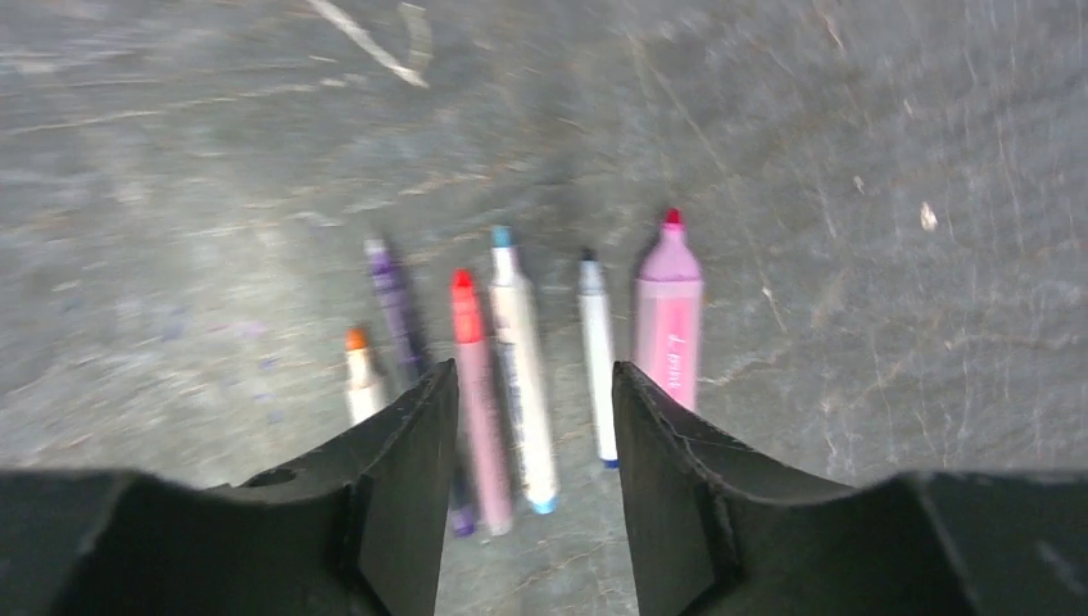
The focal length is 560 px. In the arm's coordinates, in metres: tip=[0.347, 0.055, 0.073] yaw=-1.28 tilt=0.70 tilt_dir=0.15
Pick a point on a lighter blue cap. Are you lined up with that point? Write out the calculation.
Lighter blue cap: pixel (501, 231)
Where the gripper would land, going straight down: (520, 330)
Error right in the image: about -0.006 m
Error up in the image: about 0.034 m
Image right, in the arm's axes = (cos(yaw), sin(yaw)) = (cos(-1.28), sin(-1.28)) = (0.287, -0.958)
Image up, in the arm's axes = (-sin(yaw), cos(yaw)) = (0.958, 0.287)
Move = error right * image right + error up * image up = -0.006 * (0.287, -0.958) + 0.034 * (0.958, 0.287) = (0.031, 0.016) m
Target = tip + move = (0.347, 0.055) + (0.031, 0.016) = (0.378, 0.071) m
Distance to move = sqrt(0.031^2 + 0.016^2) = 0.035 m
Lined up (within 0.02 m)? 0.035 >= 0.02, so no
